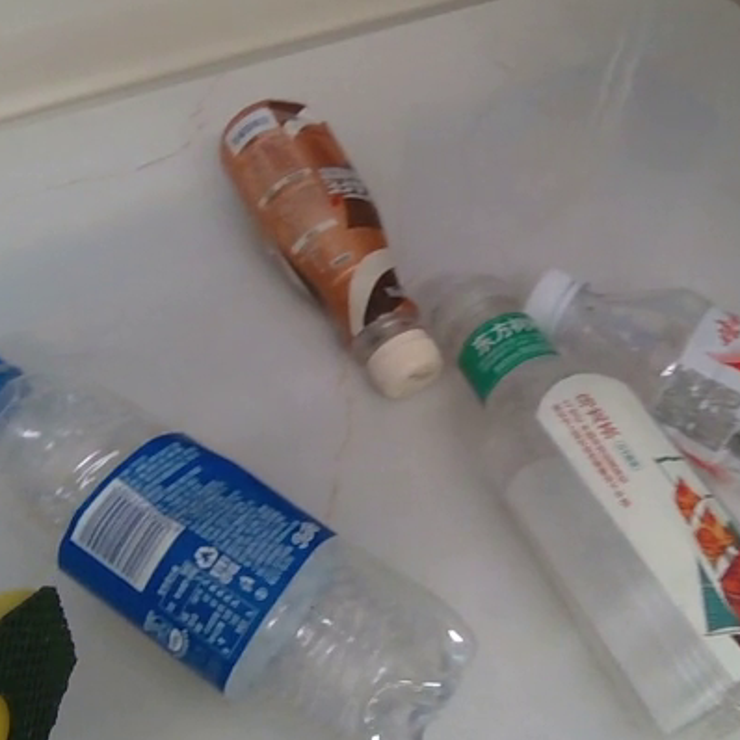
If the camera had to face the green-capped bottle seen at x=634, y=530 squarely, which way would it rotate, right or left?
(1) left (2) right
2
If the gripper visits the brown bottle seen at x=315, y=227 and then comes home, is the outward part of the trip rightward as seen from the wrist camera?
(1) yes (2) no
2
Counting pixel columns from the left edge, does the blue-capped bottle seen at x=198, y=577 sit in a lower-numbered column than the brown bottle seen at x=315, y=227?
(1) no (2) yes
2
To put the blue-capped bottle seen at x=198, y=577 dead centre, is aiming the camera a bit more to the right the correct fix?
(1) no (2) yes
1
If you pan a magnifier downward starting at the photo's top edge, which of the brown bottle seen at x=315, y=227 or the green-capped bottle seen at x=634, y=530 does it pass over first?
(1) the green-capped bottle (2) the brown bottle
2
